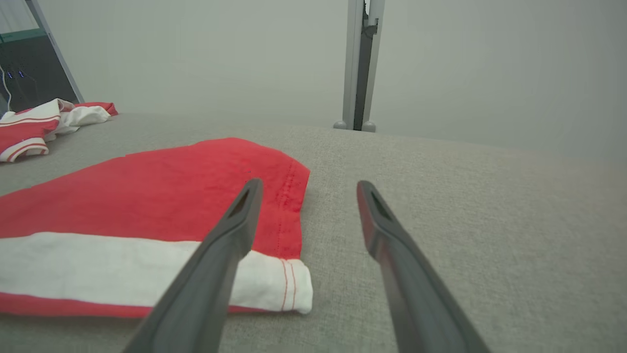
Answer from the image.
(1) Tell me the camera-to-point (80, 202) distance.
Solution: Maybe 0.152 meters.
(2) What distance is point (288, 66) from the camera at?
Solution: It's roughly 0.659 meters from the lens.
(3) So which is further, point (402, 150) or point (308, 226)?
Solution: Point (402, 150), by depth.
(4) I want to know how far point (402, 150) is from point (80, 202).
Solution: Estimated: 0.328 meters.
